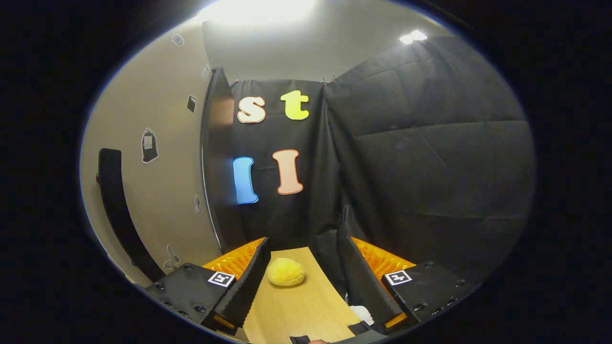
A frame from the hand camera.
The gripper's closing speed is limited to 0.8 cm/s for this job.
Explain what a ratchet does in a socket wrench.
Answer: It lets the handle swing back freely while turning the fastener in only one direction.
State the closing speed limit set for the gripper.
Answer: The closing speed limit is 0.8 cm/s.
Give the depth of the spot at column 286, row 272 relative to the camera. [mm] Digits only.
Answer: 453
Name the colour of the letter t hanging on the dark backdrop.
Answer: The letter t is yellow-green.
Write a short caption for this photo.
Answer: A gripper reaches towards a yellow object on a wooden surface, with colourful letters on a black backdrop behind it.
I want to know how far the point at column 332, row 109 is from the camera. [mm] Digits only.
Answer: 917
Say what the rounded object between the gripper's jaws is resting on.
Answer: It is resting on a light wooden surface.
